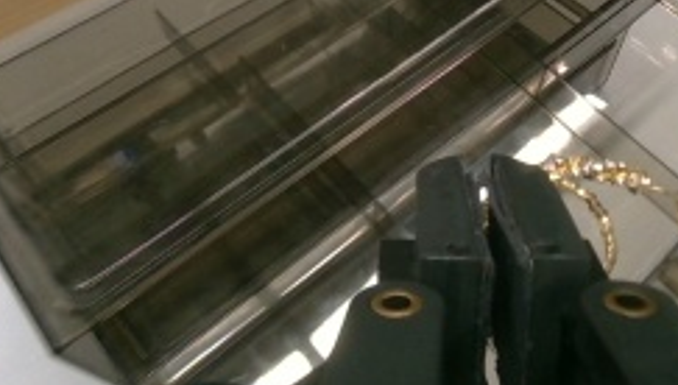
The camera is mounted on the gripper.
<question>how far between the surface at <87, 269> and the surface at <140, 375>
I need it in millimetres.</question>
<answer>27mm</answer>
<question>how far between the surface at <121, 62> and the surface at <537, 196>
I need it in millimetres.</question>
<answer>206mm</answer>
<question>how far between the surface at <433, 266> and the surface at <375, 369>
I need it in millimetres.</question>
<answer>20mm</answer>
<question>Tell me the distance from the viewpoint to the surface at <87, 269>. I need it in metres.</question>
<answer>0.148m</answer>
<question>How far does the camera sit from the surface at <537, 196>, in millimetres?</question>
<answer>91mm</answer>
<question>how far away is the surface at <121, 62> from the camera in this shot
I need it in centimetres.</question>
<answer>25.3cm</answer>
